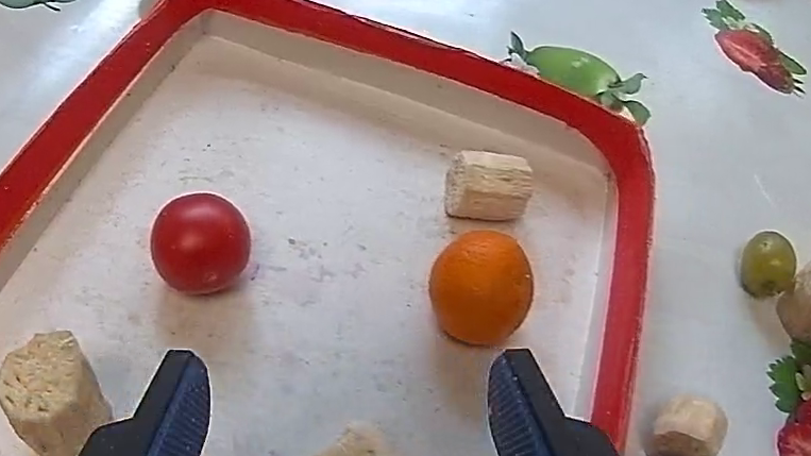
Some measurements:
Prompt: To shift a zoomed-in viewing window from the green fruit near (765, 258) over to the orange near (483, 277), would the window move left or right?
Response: Left.

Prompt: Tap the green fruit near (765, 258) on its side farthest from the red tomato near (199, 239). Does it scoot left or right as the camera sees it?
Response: Left.

